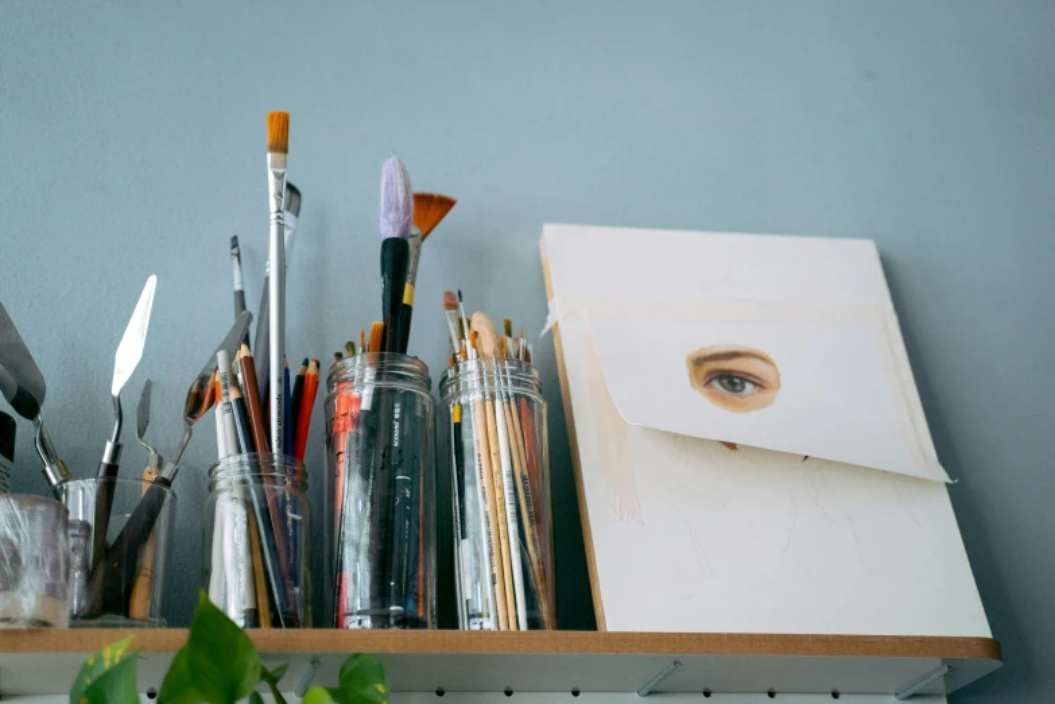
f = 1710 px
Set the gripper width for the glass jar with pencils at (381, 492): how wide is it, in cm?
Around 5.6 centimeters.
Roughly how long would you say the glass jar with pencils at (381, 492) is, in cm?
Around 14.8 centimeters.
